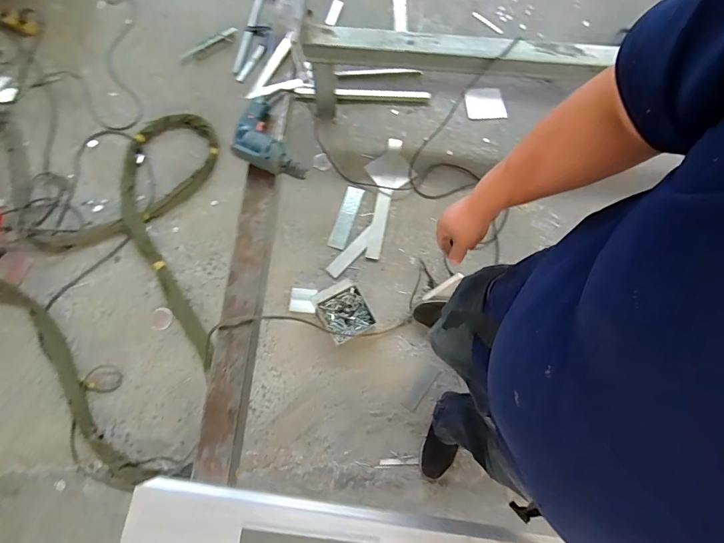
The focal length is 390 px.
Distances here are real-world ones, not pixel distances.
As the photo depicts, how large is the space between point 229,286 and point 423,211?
823 mm

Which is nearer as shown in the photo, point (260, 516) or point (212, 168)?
point (260, 516)

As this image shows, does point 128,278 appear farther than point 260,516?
Yes

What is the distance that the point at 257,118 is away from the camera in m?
1.051

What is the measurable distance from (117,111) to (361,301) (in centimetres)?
130.2

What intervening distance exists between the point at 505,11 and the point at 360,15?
2.224 feet

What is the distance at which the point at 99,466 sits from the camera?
4.093 feet

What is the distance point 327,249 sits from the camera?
1.470 meters

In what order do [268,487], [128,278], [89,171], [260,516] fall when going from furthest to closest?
1. [89,171]
2. [128,278]
3. [268,487]
4. [260,516]

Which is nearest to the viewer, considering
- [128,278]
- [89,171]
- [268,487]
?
[268,487]

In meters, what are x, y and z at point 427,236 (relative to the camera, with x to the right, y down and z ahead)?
(0.245, -0.131, 1.466)

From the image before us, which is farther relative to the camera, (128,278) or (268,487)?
(128,278)

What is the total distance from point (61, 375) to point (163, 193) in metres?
0.712

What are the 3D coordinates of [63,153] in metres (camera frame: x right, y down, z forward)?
(-1.205, -0.474, 1.583)

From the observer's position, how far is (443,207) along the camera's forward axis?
1.504 meters

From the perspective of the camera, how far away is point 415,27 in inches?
71.68

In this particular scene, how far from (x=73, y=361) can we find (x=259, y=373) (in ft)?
2.067

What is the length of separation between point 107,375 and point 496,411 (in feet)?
4.465

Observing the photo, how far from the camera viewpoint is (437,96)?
167.8 centimetres

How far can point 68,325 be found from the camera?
4.496 ft

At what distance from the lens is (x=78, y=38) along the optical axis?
171.9 centimetres

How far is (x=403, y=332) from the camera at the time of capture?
4.457ft

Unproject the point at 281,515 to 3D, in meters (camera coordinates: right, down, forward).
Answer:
(-0.151, 0.454, 0.732)
